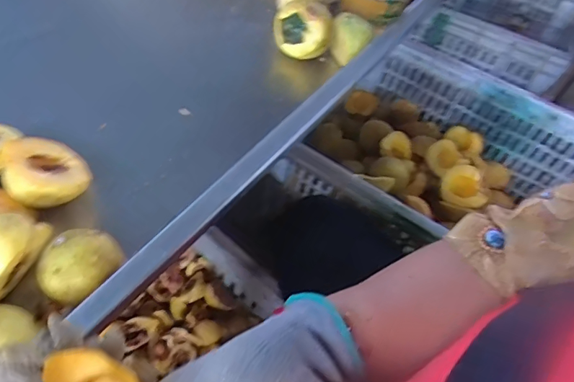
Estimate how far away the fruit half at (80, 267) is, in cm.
38.1
